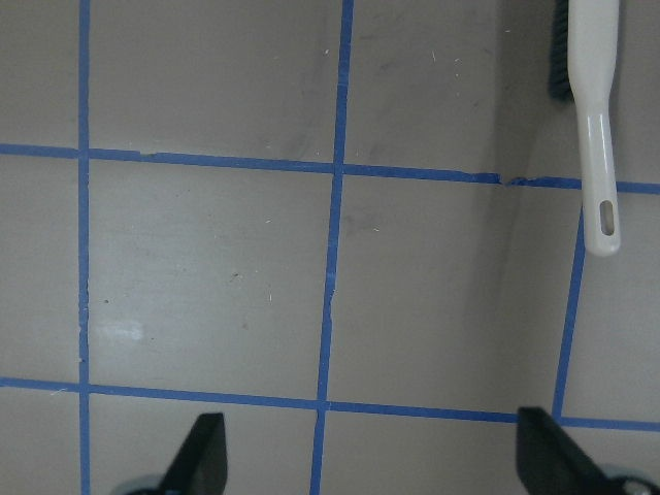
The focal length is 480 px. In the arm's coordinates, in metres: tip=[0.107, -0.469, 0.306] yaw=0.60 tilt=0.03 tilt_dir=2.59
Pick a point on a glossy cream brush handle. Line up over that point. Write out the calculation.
Glossy cream brush handle: at (592, 18)
Where the gripper would land: (351, 284)
Gap right in the image ~ 0.194 m
Gap up in the image ~ 0.220 m
Image right, in the arm's axes = (cos(yaw), sin(yaw)) = (cos(0.60), sin(0.60)) = (0.825, 0.565)
Image up, in the arm's axes = (-sin(yaw), cos(yaw)) = (-0.565, 0.825)
Move = gap right * image right + gap up * image up = 0.194 * (0.825, 0.565) + 0.220 * (-0.565, 0.825) = (0.036, 0.291) m
Target = tip + move = (0.107, -0.469) + (0.036, 0.291) = (0.143, -0.178) m
Distance to move = sqrt(0.036**2 + 0.291**2) = 0.293 m
Lined up before moving (within 0.02 m)? 0.293 >= 0.02, so no
